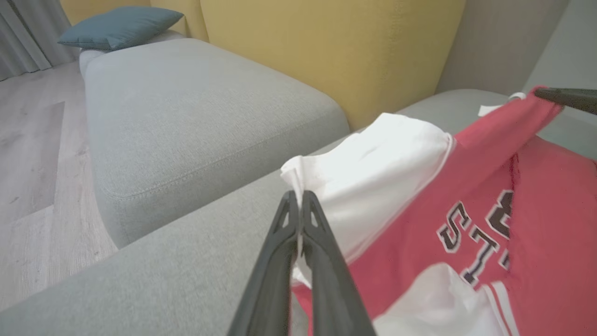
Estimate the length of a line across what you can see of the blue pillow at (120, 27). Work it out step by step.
Physical size ≈ 65.5 cm
Edges: (57, 42), (183, 14)
Size in pixels = √((183 - 57)² + (42 - 14)²) = 129 px
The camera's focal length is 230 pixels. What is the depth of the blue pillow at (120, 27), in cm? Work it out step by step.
Depth = focal length · physical size / size in pixels = 230 · 65.5 / 129 = 116.8 cm
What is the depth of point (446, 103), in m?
0.48
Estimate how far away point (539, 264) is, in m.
0.19
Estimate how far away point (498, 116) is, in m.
0.25
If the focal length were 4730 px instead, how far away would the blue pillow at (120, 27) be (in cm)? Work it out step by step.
Depth = focal length · physical size / size in pixels = 4730 · 65.5 / 129 = 2401.7 cm
